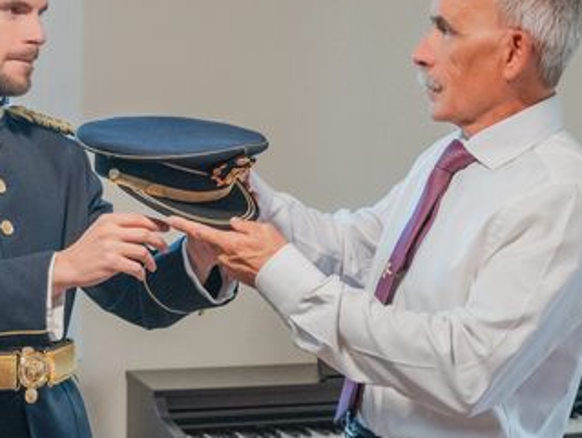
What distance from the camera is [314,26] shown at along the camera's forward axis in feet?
11.9

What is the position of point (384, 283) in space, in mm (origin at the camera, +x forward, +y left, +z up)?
(2021, -142, -99)

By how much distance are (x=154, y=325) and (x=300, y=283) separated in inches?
18.4

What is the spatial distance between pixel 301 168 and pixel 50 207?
5.17 feet

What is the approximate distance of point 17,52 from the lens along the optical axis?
2036mm

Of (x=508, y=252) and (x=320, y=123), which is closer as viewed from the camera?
(x=508, y=252)

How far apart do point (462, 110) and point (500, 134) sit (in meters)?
0.07

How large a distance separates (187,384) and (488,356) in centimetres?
164

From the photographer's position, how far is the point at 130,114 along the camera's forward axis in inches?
135

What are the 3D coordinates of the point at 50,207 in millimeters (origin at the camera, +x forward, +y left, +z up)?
(2110, 388, 19)

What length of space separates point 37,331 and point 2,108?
1.45ft

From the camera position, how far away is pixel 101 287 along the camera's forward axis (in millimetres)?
2228

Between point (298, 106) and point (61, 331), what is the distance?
1.75 metres

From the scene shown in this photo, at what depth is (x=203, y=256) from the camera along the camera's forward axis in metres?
2.10

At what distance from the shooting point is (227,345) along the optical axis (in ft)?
11.8

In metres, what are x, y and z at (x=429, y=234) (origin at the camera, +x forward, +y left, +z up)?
(1.99, -0.21, -0.02)

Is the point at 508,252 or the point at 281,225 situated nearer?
the point at 508,252

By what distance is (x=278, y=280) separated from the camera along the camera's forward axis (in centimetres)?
183

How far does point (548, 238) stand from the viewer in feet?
5.87

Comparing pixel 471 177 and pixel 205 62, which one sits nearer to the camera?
pixel 471 177

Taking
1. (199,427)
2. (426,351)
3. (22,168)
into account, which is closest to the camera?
(426,351)

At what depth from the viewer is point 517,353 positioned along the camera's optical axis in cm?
177

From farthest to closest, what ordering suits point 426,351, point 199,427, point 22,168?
point 199,427, point 22,168, point 426,351
